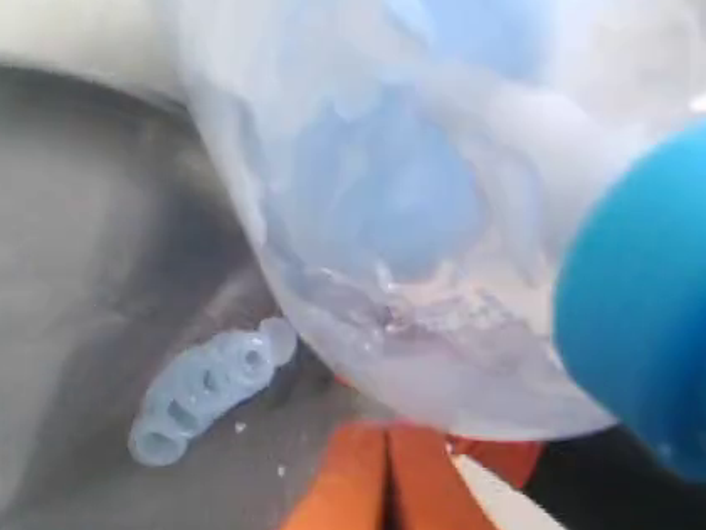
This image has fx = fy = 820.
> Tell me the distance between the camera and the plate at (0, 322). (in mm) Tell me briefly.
250 mm or so.
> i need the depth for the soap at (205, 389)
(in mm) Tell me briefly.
The soap at (205, 389) sits about 265 mm away.
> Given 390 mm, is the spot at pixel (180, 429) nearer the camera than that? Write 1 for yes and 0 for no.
1
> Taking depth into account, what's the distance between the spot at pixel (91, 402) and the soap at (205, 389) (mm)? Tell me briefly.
Approximately 34 mm.
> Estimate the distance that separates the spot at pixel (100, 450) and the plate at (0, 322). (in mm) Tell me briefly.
Just about 48 mm.
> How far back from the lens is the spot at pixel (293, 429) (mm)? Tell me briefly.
That's 272 mm.
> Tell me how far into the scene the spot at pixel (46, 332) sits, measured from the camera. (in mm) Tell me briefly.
Estimated at 253 mm.
